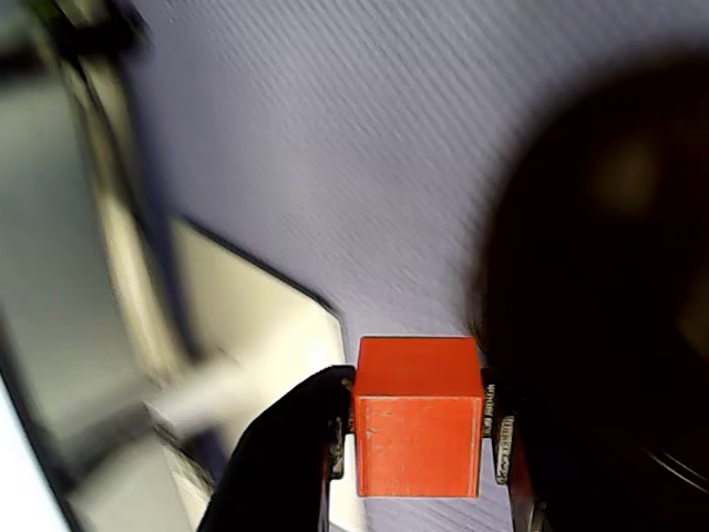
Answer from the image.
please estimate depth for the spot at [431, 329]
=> Around 0.224 m.
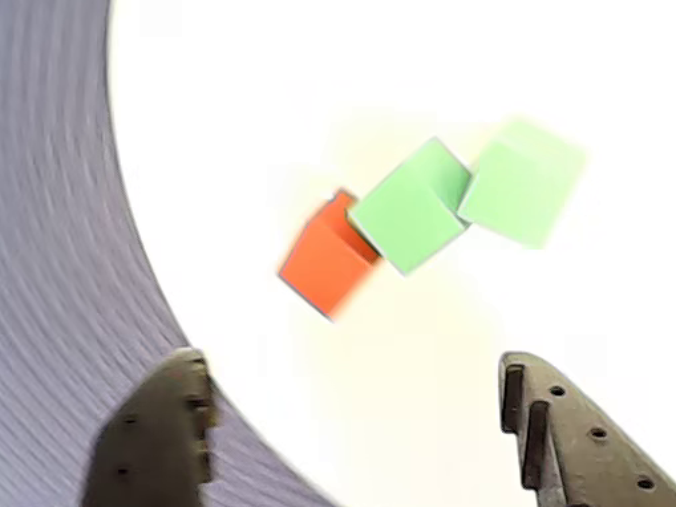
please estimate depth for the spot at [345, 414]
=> Around 0.208 m.
